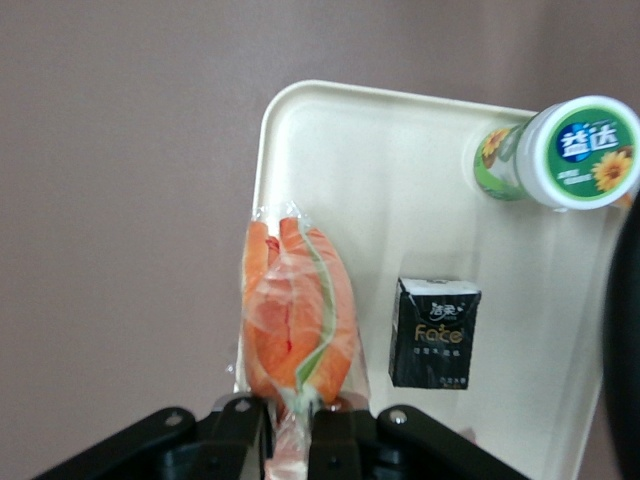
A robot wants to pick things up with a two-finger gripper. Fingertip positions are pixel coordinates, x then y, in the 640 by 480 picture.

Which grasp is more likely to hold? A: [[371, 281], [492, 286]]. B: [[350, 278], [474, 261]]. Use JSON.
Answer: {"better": "A", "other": "slips"}

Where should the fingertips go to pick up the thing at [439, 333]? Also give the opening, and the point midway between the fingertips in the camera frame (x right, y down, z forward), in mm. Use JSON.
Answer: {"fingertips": [[376, 326], [477, 329]], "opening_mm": 73, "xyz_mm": [74, 63, 277]}

